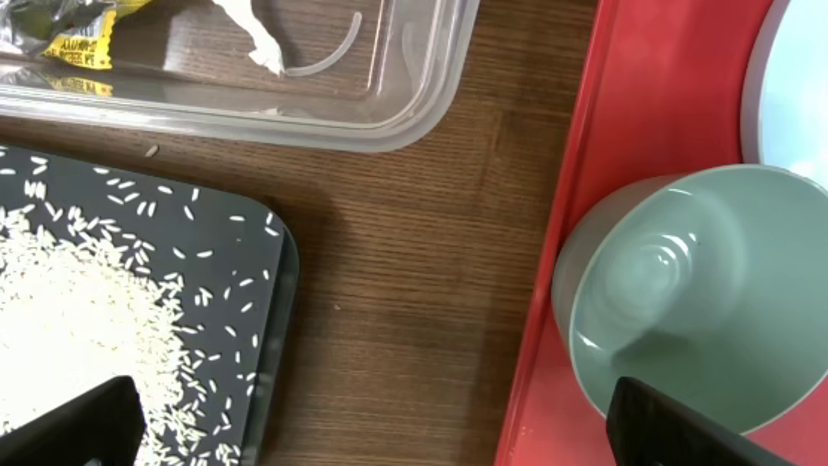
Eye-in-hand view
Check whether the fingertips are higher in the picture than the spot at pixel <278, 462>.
Yes.
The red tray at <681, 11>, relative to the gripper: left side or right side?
The answer is right.
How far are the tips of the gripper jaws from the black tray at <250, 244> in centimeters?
Close to 13.4 centimeters.
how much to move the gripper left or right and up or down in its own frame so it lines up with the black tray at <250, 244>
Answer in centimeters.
The gripper should go 5.6 centimeters to the left and 2.7 centimeters down.
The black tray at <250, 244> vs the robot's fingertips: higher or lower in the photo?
The black tray at <250, 244> is higher in the photo.
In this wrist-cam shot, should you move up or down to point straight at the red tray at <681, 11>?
Move the hand up.
